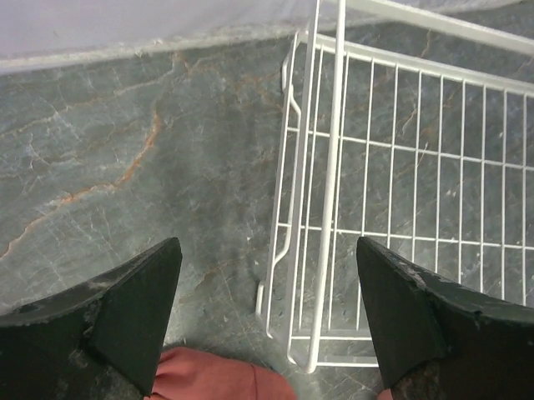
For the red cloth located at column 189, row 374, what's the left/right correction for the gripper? left 2.5 inches
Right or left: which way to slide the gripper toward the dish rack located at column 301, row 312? right
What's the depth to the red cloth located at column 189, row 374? approx. 10.1 inches
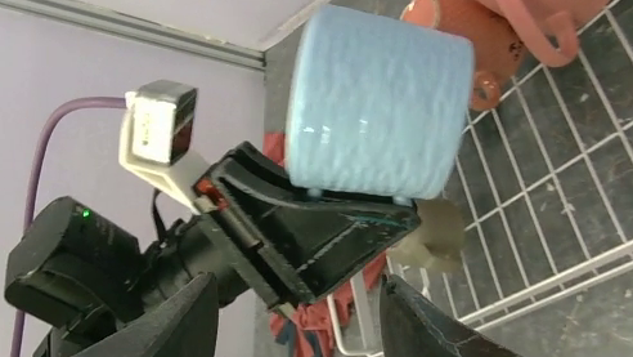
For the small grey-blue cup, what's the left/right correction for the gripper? right 1.6 inches
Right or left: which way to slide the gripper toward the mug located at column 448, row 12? right
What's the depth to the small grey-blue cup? approx. 9.3 inches
